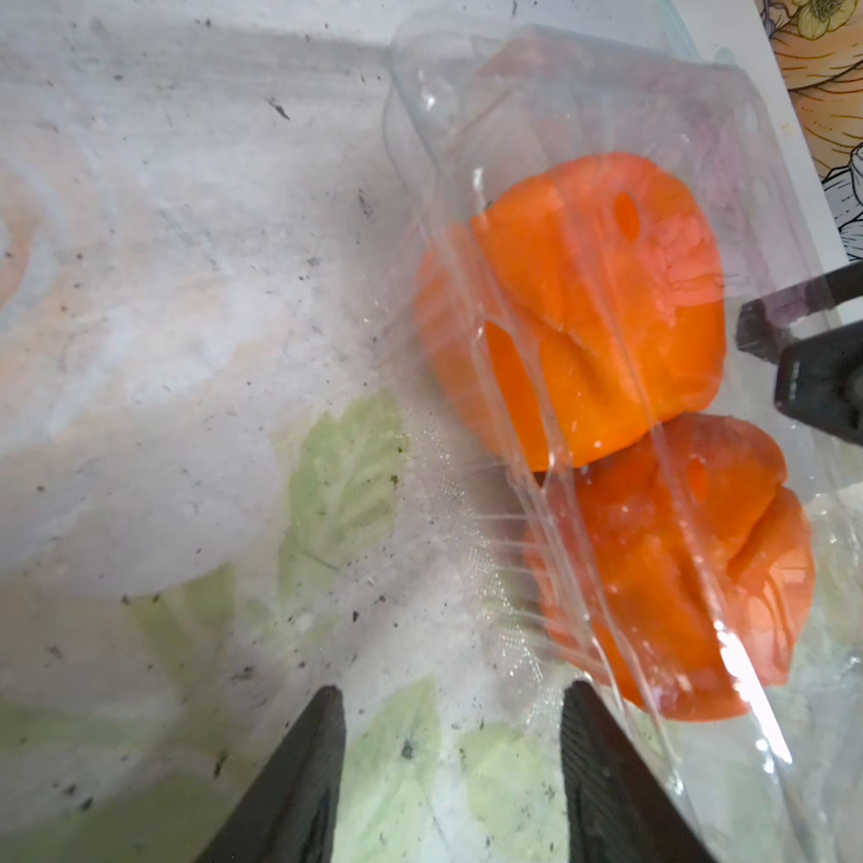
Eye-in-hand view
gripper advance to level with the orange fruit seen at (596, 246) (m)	0.060
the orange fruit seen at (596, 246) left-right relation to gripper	right
